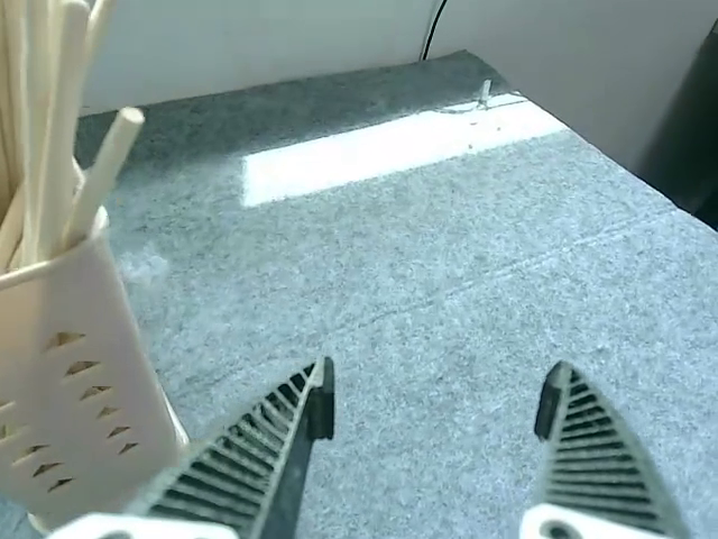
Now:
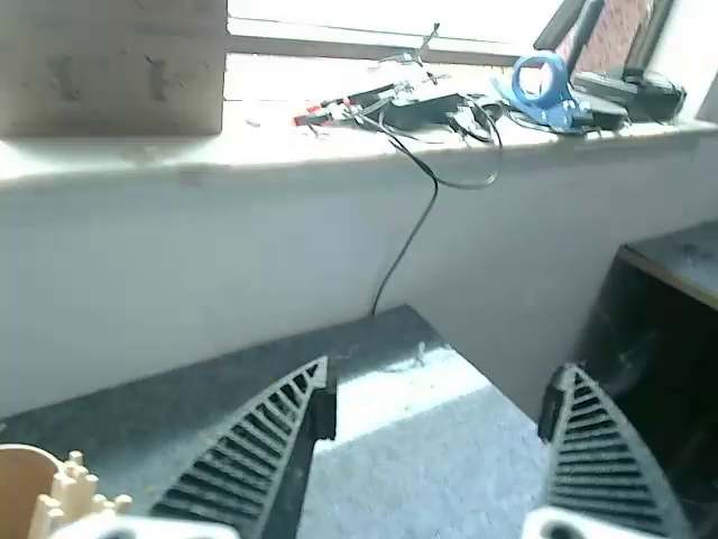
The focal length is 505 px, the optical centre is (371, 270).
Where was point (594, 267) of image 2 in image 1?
[682, 44]
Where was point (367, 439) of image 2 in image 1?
[423, 171]
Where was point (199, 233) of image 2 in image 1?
out of view
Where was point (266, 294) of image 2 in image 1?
[297, 2]
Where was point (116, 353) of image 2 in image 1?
[117, 57]
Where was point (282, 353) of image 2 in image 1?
[318, 89]
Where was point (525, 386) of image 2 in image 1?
hidden
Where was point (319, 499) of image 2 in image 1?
[370, 222]
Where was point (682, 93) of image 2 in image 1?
out of view
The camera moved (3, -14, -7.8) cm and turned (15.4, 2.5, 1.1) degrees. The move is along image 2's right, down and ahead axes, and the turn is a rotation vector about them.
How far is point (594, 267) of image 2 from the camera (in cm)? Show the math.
Same point in image 1: (682, 44)
Lens distortion: small
Without the rotation = (682, 44) rotated by (-15.4, -2.5, -1.1) degrees = (627, 191)
Parallax in y = 191 - 267 = -76 px
Pixels from centre = 191 - 270 = -79 px
Depth = (focal length * move down - pixels from centre * move ahead) / parallax = (505 * (-14) - (-79) * (-7.8)) / (-76) = (-7070 - 616.2) / (-76) = -7686.2 / (-76) = 101.1 cm
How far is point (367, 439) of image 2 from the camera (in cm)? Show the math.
Same point in image 1: (423, 171)
Lens distortion: small
Without the rotation = (423, 171) rotated by (-15.4, -2.5, -1.1) degrees = (399, 307)
Parallax in y = 307 - 439 = -132 px
Pixels from centre = 307 - 270 = 37 px
Depth = (focal length * move down - pixels from centre * move ahead) / parallax = (505 * (-14) - 37 * (-7.8)) / (-132) = (-7070 - (-288.6)) / (-132) = -6781.4 / (-132) = 51.4 cm
